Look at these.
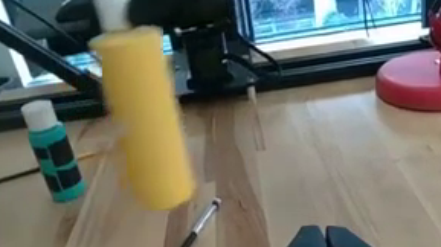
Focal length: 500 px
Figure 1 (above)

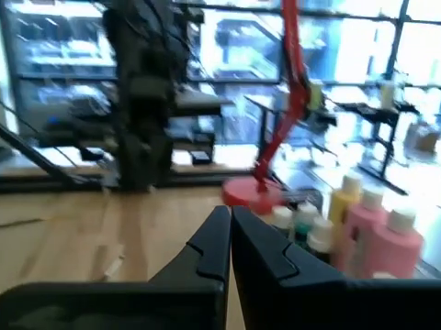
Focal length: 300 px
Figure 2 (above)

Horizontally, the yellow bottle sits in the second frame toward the right.
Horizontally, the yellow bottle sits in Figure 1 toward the left.
